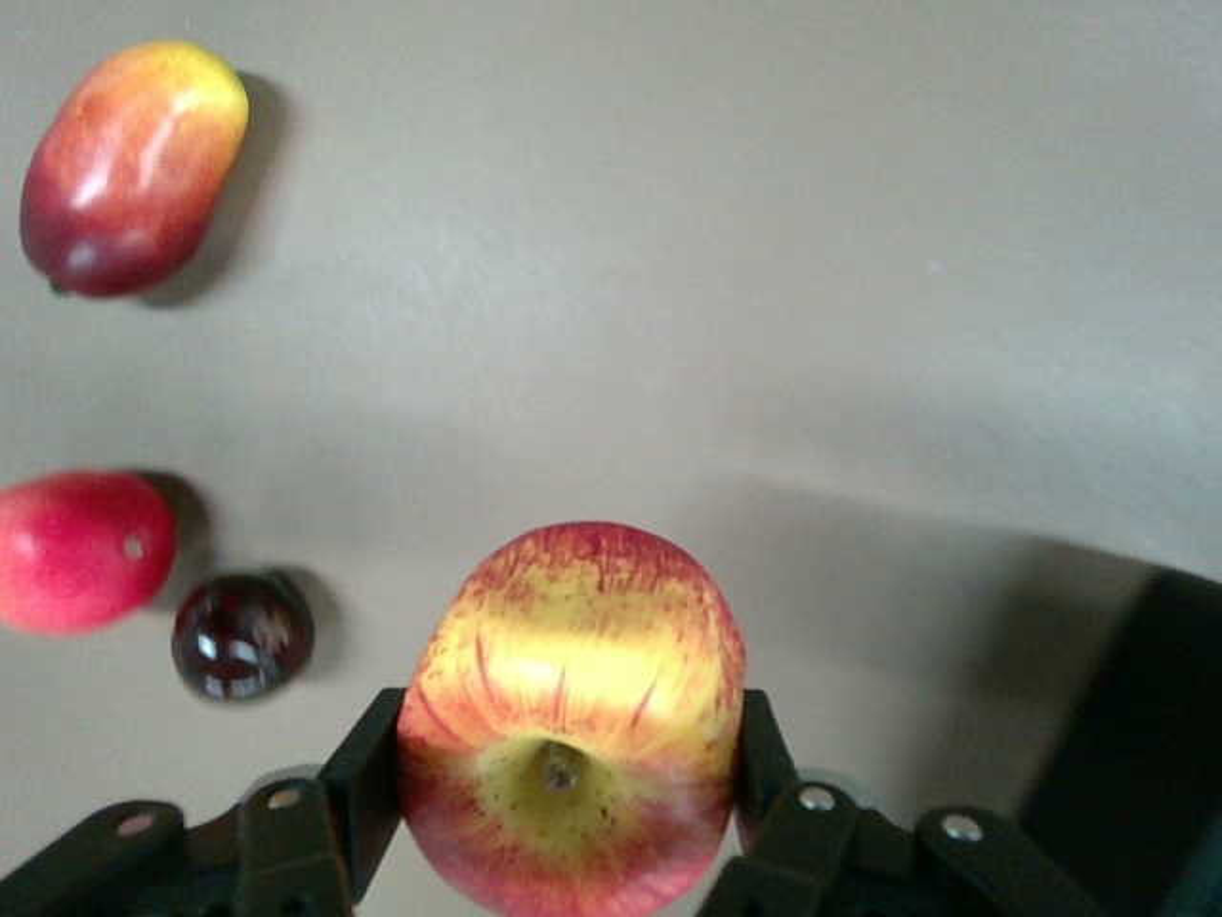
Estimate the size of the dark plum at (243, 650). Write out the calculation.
True span ≈ 5.6 cm
Endpoints: (243, 575), (243, 702)
Span in the image = 702 - 575 = 127 px
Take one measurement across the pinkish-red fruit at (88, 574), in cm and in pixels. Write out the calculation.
True span ≈ 7.1 cm
Endpoints: (88, 472), (88, 631)
Span in the image = 631 - 472 = 159 px
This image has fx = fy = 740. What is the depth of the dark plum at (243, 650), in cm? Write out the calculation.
Distance from the camera = focal length · true span / span in the image = 740 · 5.6 / 127 = 32.6 cm
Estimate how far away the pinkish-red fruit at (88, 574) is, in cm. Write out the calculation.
Distance from the camera = focal length · true span / span in the image = 740 · 7.1 / 159 = 33.0 cm
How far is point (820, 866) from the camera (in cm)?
9.3
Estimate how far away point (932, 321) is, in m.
0.318
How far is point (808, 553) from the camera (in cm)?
33.8
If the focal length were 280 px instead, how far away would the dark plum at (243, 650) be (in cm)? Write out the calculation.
Distance from the camera = focal length · true span / span in the image = 280 · 5.6 / 127 = 12.3 cm
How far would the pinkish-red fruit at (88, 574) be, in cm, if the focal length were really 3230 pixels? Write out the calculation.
Distance from the camera = focal length · true span / span in the image = 3230 · 7.1 / 159 = 144.2 cm
